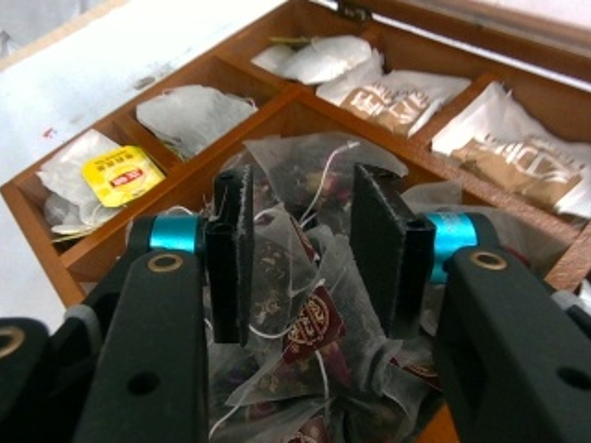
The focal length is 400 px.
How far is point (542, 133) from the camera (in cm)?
15.7
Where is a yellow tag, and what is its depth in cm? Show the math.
Position in the image: (122, 172)
Endpoints: (92, 190), (151, 158)
Size in the image = sqrt((151 - 92)^2 + (190 - 158)^2) = 67 px
Actual size ≈ 2.8 cm
Distance from the camera = focal length * actual size / size in the image = 400 * 2.8 / 67 = 16.7 cm
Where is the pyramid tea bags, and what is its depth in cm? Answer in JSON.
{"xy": [300, 305], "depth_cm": 12.2}
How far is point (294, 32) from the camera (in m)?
0.233
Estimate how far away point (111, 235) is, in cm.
15.5
